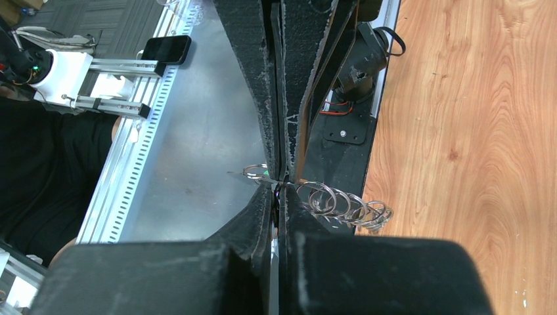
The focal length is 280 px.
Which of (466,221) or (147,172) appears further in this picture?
(147,172)

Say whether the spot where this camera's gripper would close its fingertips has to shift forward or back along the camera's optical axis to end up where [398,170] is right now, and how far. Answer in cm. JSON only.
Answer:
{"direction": "forward", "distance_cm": 28.6}

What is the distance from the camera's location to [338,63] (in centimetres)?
13.3

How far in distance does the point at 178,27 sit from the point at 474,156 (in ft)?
2.274

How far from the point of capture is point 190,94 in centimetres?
63.6

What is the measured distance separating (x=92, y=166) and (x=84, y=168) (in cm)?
3.5

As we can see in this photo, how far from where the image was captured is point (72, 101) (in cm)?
73.9

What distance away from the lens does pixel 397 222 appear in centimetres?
41.6

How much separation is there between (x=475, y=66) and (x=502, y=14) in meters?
0.095

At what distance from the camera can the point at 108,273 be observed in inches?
1.26

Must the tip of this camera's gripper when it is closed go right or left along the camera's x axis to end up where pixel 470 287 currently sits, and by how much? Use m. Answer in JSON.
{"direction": "right", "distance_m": 0.027}

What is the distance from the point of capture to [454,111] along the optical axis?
1.404ft

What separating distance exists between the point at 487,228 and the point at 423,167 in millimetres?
112

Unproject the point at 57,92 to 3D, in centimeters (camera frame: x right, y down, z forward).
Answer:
(-58.0, -16.9, 74.1)

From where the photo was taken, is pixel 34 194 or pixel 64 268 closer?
pixel 64 268

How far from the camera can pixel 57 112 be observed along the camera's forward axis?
89.1cm

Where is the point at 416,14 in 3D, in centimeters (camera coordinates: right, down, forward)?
(24.8, -24.8, 49.1)

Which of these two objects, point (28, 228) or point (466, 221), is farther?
point (28, 228)

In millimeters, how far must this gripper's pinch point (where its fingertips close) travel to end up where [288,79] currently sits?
72

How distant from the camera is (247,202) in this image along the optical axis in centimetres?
51.4

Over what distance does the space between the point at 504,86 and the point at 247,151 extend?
423 mm

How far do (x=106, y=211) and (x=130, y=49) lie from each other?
6.280 ft

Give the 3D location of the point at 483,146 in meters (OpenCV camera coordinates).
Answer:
(0.298, -0.014, 0.402)

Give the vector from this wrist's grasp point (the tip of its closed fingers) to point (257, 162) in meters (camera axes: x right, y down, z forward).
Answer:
(-0.027, -0.006, 0.378)

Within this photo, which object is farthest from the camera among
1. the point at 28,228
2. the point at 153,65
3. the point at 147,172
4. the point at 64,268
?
the point at 28,228

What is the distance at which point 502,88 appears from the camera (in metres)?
0.412

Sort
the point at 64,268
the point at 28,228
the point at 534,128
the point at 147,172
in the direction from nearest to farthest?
the point at 64,268 < the point at 534,128 < the point at 147,172 < the point at 28,228
